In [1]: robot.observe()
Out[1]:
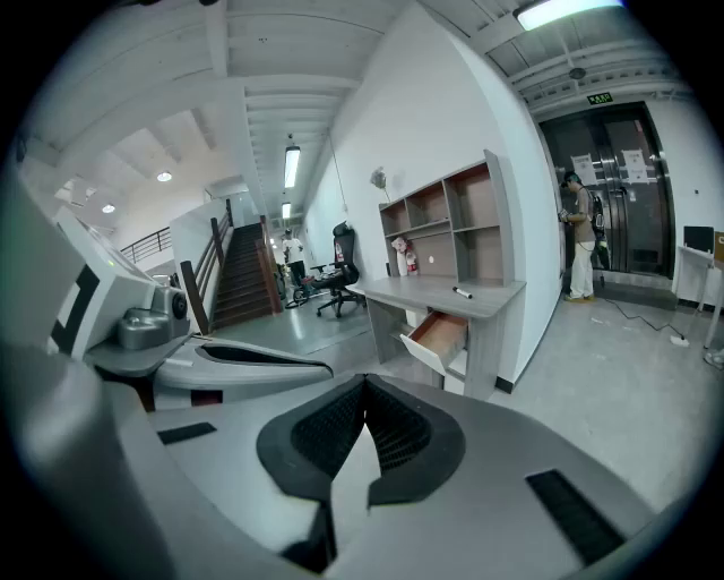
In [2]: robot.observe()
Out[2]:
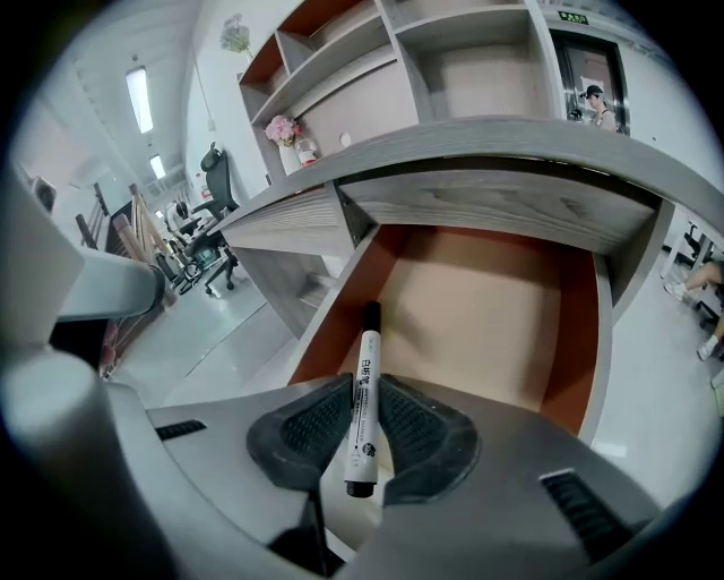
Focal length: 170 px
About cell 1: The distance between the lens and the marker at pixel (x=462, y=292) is 0.7 m.
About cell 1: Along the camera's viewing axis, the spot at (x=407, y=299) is 0.8 m out.
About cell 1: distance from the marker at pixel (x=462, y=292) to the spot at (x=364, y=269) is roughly 1.6 m
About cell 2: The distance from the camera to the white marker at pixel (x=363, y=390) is 0.1 m.
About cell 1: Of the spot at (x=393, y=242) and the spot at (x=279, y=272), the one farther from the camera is the spot at (x=279, y=272).
